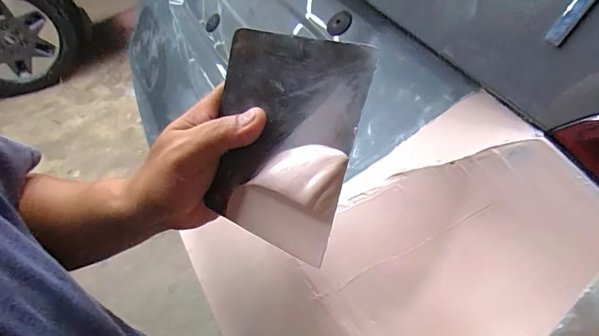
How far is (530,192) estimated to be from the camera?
0.258 meters

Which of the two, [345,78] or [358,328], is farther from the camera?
[358,328]

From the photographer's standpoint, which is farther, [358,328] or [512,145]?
[358,328]

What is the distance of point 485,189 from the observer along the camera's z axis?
280 millimetres

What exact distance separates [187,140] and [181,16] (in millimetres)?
480

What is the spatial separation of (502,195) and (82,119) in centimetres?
283.6

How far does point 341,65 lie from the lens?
0.244m

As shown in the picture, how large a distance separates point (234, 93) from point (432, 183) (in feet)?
0.539

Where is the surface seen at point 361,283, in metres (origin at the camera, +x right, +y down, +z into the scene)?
(0.051, 0.096, 0.332)

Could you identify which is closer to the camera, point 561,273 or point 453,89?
point 561,273

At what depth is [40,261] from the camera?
299 millimetres

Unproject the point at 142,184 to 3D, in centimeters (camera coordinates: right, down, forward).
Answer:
(-11.1, 1.2, 28.4)

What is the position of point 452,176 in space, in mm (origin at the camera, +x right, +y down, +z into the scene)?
(114, 7, 298)

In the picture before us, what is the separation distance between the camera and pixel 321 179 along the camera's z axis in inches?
9.83

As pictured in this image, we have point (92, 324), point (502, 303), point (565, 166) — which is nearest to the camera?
point (565, 166)

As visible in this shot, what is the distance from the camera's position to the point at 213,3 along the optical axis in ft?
2.096

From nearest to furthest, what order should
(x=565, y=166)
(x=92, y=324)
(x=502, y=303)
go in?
(x=565, y=166), (x=502, y=303), (x=92, y=324)

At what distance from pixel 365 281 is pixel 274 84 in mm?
177

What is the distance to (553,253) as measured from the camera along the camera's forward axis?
0.827 ft

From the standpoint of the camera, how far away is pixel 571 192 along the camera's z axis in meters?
0.241

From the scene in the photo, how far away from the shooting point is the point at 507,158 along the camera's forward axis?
0.870 feet

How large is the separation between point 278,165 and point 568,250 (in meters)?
0.188
